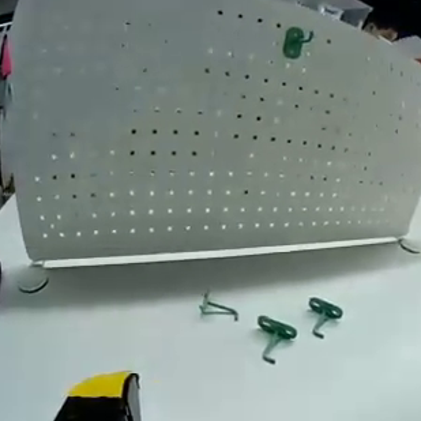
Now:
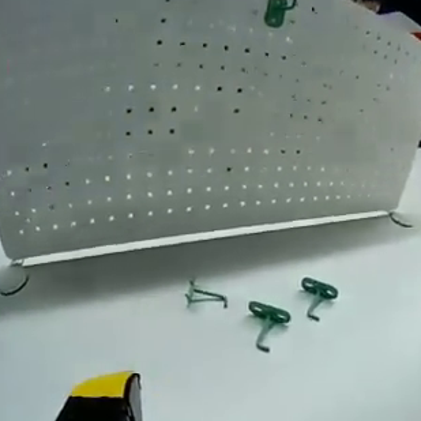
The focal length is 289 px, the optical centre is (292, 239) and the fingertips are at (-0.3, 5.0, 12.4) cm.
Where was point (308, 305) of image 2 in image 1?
[314, 323]
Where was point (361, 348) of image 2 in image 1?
[363, 365]
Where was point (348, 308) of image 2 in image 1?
[353, 328]
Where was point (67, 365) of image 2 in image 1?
[79, 365]
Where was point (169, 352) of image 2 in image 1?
[180, 358]
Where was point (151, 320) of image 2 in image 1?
[165, 328]
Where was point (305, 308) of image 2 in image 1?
[311, 326]
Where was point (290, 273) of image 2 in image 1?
[299, 292]
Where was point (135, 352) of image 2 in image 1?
[148, 356]
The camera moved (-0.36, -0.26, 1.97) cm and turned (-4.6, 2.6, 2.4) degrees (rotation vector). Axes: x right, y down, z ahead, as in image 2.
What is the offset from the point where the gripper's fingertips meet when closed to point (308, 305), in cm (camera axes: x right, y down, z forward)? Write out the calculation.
In image 1: (314, 323)
Lens distortion: small
Corrected for the turn = (314, 323) rotated by (4.6, -2.6, -2.4) degrees = (303, 297)
Parallax in y = 297 - 305 = -8 px, too small to triangulate
Depth ~ 32.0 cm
Right of the camera ~ 1.8 cm
Down from the camera ~ 7.5 cm
Offset = (right, down, depth) - fingertips = (1.8, 7.5, 32.0) - (-0.3, 5.0, 12.4) = (2.1, 2.5, 19.6) cm
Between the fingers? no
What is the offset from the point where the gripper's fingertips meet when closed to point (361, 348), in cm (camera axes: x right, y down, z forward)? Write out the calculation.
In image 1: (363, 365)
Lens distortion: too large to triangulate
Depth ~ 27.6 cm
Right of the camera ~ 7.1 cm
Down from the camera ~ 11.2 cm
Offset = (right, down, depth) - fingertips = (7.1, 11.2, 27.6) - (-0.3, 5.0, 12.4) = (7.4, 6.2, 15.2) cm
Between the fingers? no
